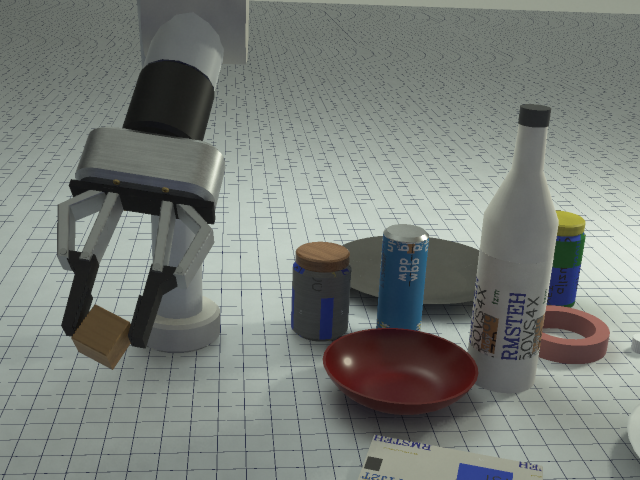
(1) Distance of the jar at [320, 291] from the lens (inches)?
Solution: 38.0
(2) What depth does the camera see the bottle at [515, 265] at (inches)?
Solution: 33.5
(3) Please report the distance between the lens and the can at [402, 277]. Answer in inches.
Solution: 38.0
(4) Tell me which of the spot at [489, 416] and the spot at [549, 323] sits nearer to the lens.
Solution: spot at [489, 416]
(5) From the camera, how far is the spot at [517, 376] (inches)?
Solution: 35.3
(6) What is the distance between the camera and the spot at [196, 255] (inches)?
Solution: 22.1
(7) What's the range from the camera to the spot at [181, 253] (inches)?
Solution: 36.6
